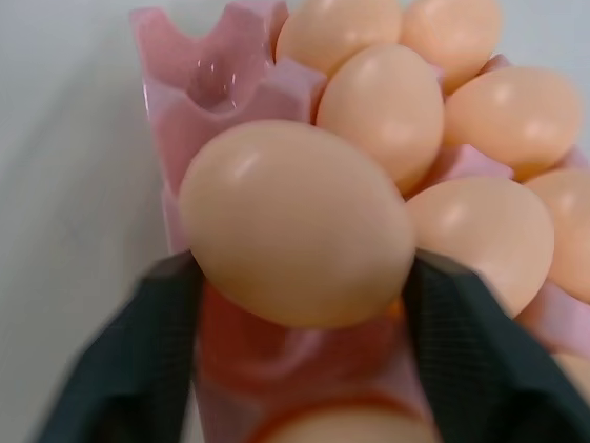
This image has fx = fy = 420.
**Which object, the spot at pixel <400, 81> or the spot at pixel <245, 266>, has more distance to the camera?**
spot at pixel <400, 81>

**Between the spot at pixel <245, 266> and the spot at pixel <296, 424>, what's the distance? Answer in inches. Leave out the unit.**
1.3

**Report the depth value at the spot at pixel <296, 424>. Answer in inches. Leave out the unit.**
3.2

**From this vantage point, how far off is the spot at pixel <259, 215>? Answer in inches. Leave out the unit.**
3.1

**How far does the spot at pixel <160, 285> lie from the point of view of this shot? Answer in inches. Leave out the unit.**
2.9

